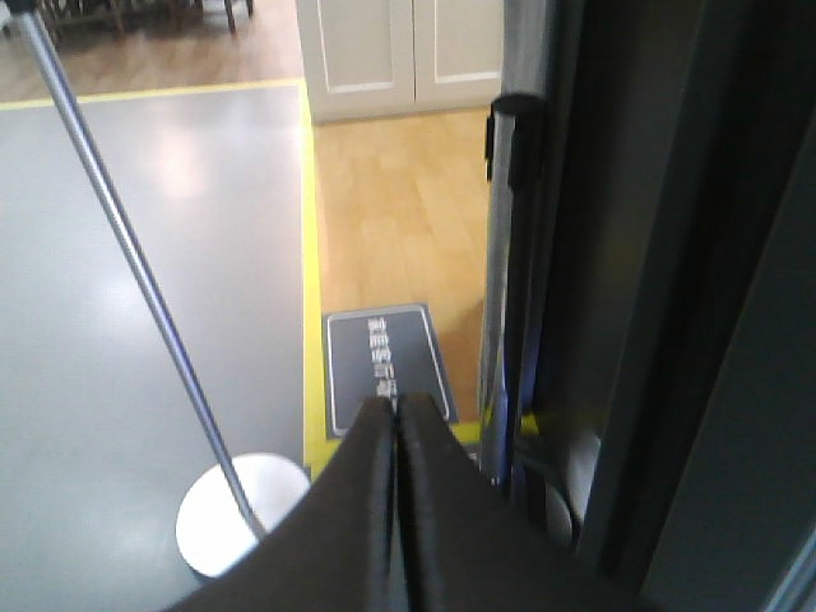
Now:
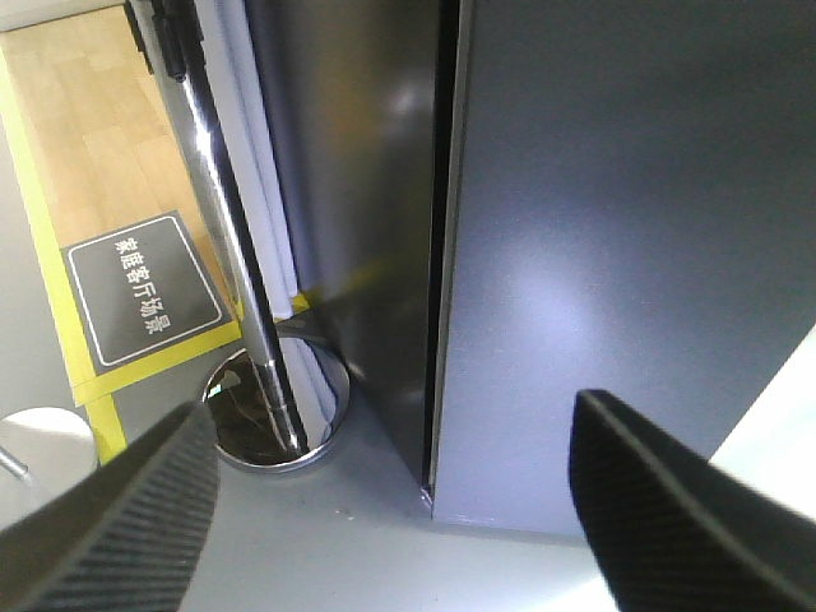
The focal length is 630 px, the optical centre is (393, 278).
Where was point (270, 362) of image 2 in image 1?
[499, 476]
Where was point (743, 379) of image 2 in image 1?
out of view
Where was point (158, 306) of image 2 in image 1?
[393, 389]
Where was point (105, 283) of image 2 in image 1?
[352, 355]
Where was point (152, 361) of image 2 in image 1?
hidden
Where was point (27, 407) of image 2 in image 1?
[263, 450]
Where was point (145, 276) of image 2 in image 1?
[387, 357]
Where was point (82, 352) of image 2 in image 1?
[319, 413]
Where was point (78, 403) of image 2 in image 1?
[306, 461]
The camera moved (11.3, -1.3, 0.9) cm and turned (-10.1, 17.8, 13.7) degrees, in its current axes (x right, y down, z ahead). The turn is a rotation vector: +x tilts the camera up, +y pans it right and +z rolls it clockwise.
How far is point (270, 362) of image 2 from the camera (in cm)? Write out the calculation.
In image 1: (499, 476)
Lens distortion: small
With the camera's turn undone = (499, 476) rotated by (10.1, -17.8, -13.7) degrees = (332, 352)
Disparity in x = 332 - 270 = 62 px
Pixels from centre = 332 - 393 = -61 px
Depth = (focal length · move right - pixels from centre · move ahead) / disparity = (630 · 11.3 - (-61) · 0.9) / 62 = (7119 - (-54.9)) / 62 = 7173.9 / 62 = 115.7 cm
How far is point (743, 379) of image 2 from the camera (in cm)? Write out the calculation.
In image 1: out of view, so can't triangulate
Estimated depth ≈ 73.7 cm
